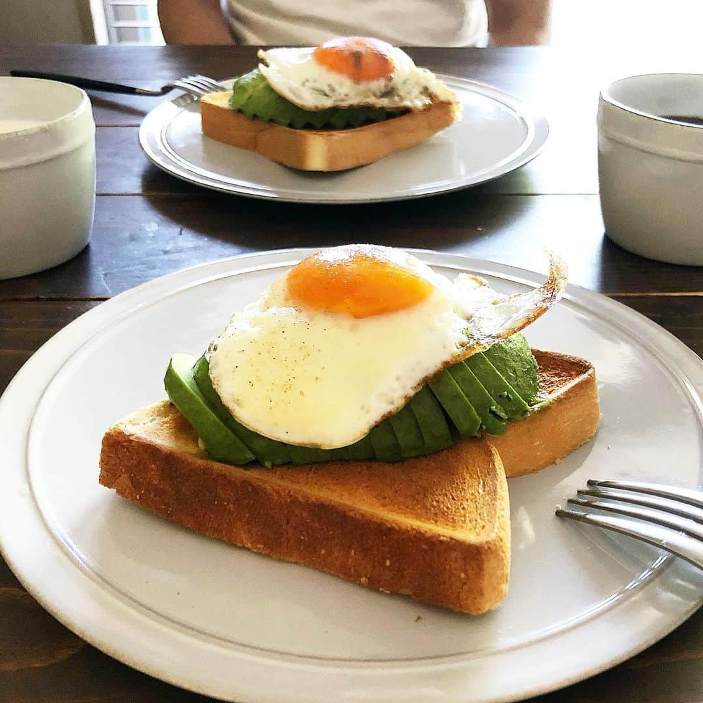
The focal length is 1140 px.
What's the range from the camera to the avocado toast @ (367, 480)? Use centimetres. 38.0 centimetres, roughly.
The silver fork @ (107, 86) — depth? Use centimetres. 70.1 centimetres from the camera.
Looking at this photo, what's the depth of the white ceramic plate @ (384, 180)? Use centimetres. The camera is 57.8 centimetres from the white ceramic plate @ (384, 180).
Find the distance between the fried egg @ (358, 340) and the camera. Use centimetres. Approximately 38.3 centimetres.
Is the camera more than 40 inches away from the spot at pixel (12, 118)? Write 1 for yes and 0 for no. 0
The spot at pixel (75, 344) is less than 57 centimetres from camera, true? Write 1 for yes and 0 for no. 1
